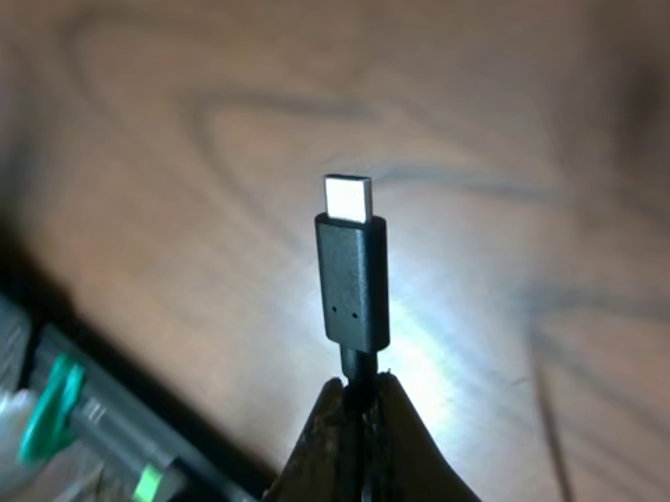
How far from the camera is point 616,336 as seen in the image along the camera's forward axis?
17.5cm

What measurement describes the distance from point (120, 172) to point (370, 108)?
160 mm

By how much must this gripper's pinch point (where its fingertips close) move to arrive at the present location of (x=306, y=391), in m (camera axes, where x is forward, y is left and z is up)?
(0.145, 0.018, -0.040)

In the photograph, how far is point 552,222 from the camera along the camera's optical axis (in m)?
0.179

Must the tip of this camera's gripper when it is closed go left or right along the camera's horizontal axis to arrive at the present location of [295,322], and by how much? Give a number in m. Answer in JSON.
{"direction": "left", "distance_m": 0.023}

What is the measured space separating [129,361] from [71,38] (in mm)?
202

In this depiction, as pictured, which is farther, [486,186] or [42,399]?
[42,399]

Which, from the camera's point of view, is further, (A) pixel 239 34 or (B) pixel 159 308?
(B) pixel 159 308

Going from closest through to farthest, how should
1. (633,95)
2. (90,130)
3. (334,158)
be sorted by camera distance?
(633,95) < (334,158) < (90,130)

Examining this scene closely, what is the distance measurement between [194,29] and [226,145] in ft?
0.205

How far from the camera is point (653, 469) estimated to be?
0.572 feet

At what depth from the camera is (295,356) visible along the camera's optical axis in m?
0.239

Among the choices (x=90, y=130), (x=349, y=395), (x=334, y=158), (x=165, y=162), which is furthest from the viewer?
(x=90, y=130)

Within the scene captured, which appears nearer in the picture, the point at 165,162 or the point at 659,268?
the point at 659,268

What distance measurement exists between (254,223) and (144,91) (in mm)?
101

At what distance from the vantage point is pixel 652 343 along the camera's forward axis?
170 mm

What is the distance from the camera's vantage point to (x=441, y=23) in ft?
0.607

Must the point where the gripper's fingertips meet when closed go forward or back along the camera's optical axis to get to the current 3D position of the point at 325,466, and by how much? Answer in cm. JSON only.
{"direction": "back", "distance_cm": 3.4}

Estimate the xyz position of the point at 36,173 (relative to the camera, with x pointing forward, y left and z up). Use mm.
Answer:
(307, 199, 52)

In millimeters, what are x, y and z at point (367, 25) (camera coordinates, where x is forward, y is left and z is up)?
(198, -15, 99)

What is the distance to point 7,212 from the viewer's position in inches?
12.87

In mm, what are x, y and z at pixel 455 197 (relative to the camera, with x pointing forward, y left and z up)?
(194, -52, 23)

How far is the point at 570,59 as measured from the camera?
0.551ft

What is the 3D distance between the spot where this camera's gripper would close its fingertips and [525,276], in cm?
12.2

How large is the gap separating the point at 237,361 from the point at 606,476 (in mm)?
185

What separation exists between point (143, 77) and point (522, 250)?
0.721ft

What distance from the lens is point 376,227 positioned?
8.1 centimetres
